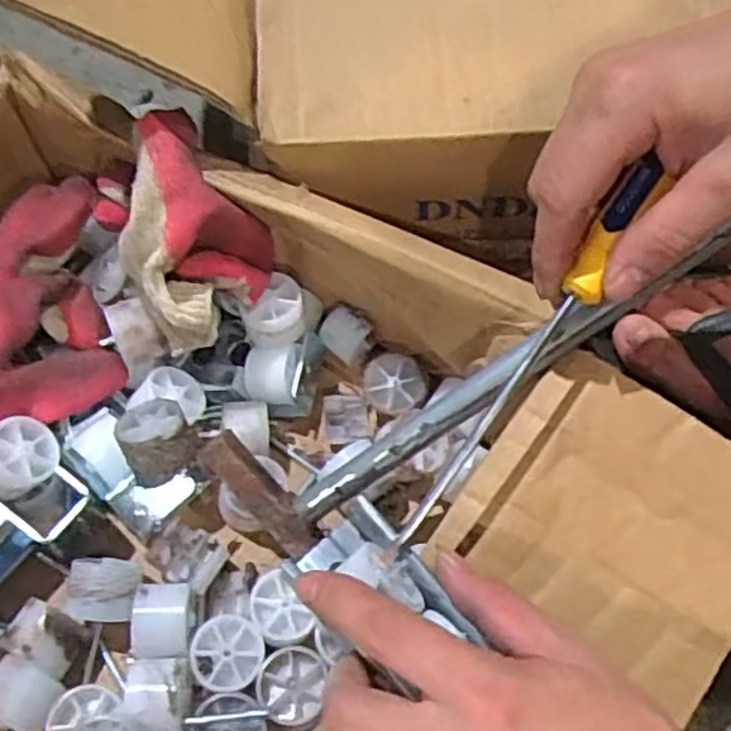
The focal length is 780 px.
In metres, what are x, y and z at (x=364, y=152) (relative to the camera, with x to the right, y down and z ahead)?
(0.000, -0.106, 0.390)

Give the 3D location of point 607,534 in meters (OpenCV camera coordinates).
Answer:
(0.108, 0.075, 0.347)

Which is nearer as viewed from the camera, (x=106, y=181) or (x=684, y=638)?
(x=684, y=638)

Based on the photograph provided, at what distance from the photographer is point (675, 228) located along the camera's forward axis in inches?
11.40

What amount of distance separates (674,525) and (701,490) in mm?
19

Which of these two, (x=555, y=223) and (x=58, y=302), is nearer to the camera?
(x=555, y=223)

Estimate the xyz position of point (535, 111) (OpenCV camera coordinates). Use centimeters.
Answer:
(8.3, -12.4, 38.2)

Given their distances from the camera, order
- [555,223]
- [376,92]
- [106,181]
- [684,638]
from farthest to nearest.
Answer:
[106,181], [376,92], [684,638], [555,223]

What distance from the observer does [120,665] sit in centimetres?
39.3

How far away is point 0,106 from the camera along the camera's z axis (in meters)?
0.433

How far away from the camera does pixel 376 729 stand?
0.259 meters

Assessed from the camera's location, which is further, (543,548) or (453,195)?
(453,195)

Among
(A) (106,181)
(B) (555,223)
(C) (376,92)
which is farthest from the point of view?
(A) (106,181)

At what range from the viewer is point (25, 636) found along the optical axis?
36.5 cm

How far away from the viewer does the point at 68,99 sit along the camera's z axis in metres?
0.412

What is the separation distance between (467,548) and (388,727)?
0.105m

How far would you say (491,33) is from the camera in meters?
0.397

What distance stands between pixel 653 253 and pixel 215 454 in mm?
220

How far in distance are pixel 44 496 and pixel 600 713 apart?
0.967 ft

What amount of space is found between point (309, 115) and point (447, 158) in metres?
0.072

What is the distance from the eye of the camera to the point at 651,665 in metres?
0.341

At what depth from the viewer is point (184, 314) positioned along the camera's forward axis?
38.2 cm

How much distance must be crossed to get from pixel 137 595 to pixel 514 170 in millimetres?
282
